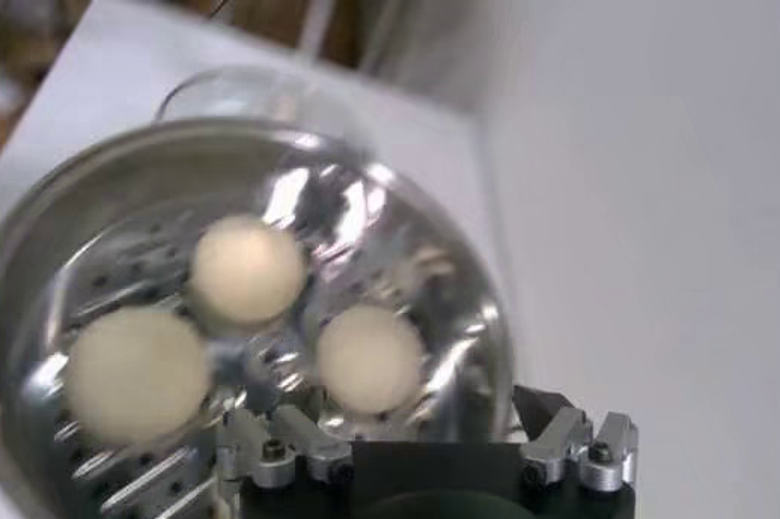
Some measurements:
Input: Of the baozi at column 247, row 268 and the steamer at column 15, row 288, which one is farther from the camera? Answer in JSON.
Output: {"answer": "baozi"}
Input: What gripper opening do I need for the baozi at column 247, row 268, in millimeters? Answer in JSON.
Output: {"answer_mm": 74}
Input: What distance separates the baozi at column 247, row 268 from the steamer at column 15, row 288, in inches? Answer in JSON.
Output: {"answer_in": 4.9}
